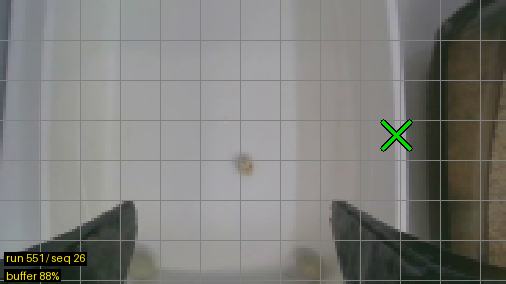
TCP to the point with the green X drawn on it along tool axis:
12.1 centimetres.
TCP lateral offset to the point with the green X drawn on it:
13.9 centimetres to the right.
